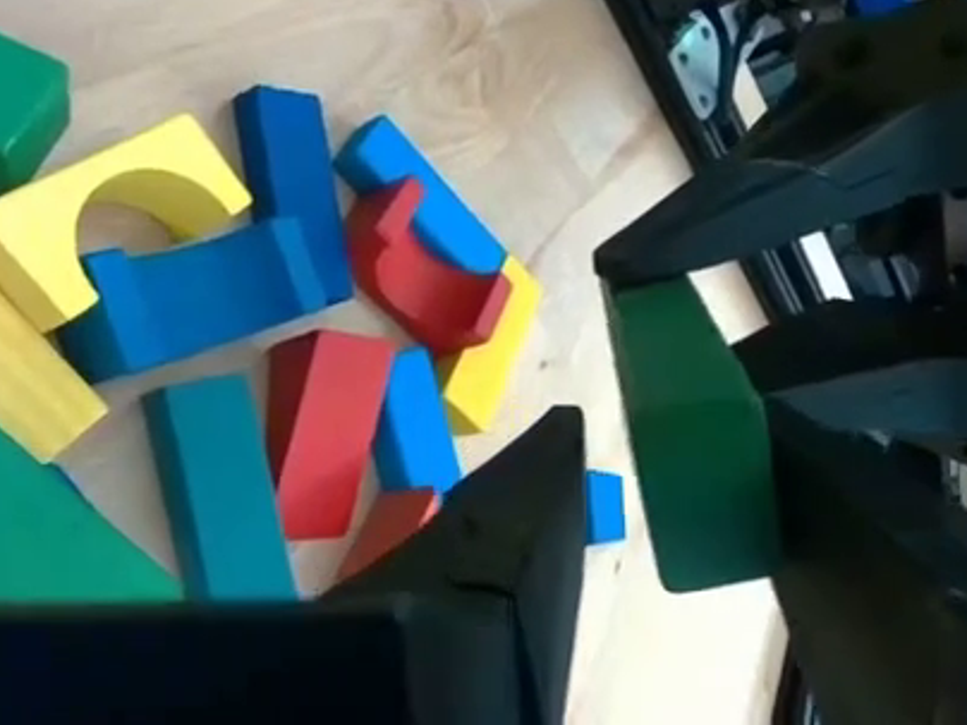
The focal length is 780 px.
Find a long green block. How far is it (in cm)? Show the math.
Pixel: (695, 415)
Edge pixels: (633, 445), (765, 419)
Size in the image = sqrt((765 - 633)^2 + (445 - 419)^2) = 135 px
Actual size: about 1.5 cm
Distance = focal length * actual size / size in the image = 780 * 1.5 / 135 = 8.7 cm
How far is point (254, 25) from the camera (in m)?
0.264
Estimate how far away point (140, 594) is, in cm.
17.3
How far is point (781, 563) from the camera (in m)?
0.088
